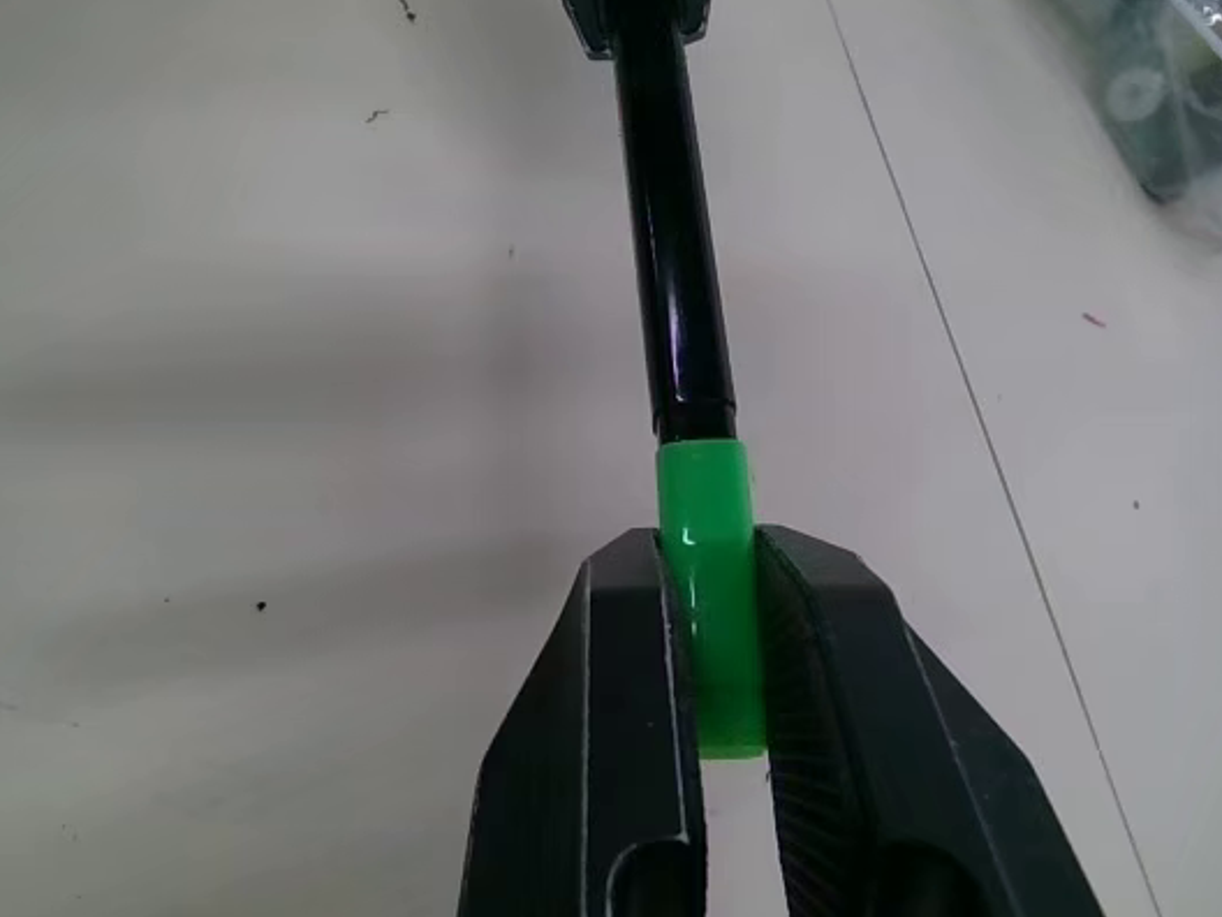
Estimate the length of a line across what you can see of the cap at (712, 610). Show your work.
Physical size ≈ 3.3 cm
Edge pixels: (701, 442), (723, 758)
Apparent size = √((723 − 701)² + (758 − 442)²) = 317 px
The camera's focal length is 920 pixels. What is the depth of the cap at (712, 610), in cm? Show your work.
Depth = focal length × physical size ÷ apparent size = 920 × 3.3 ÷ 317 = 9.6 cm
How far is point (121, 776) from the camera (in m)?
0.15
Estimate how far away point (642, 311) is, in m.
0.11
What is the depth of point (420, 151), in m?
0.21
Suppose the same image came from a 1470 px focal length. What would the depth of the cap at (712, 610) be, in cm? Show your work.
Depth = focal length × physical size ÷ apparent size = 1470 × 3.3 ÷ 317 = 15.3 cm
